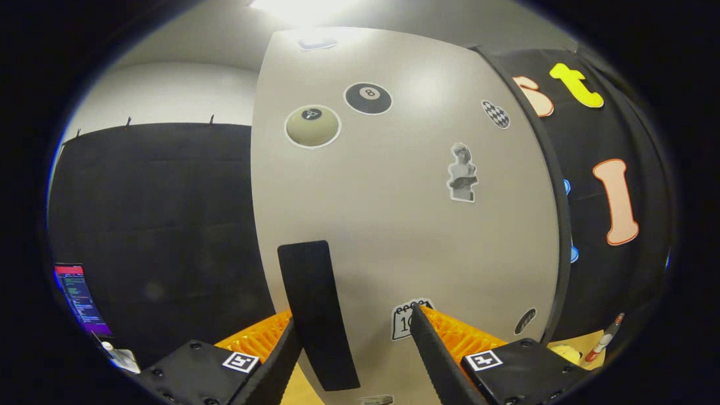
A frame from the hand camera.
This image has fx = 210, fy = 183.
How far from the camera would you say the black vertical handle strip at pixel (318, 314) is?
4.1 inches

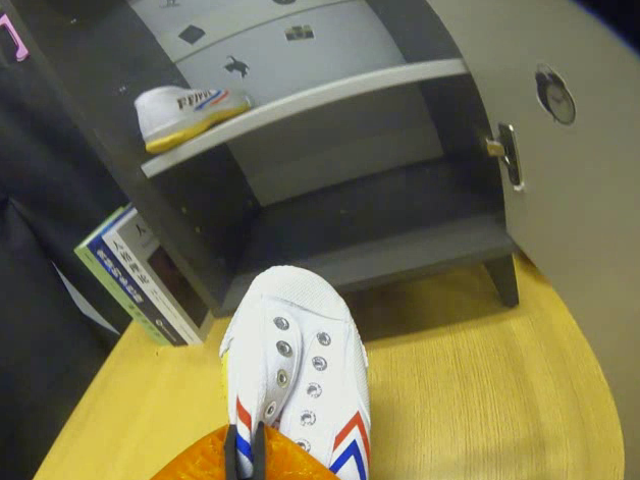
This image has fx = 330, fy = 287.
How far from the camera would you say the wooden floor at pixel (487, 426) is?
9.7 inches

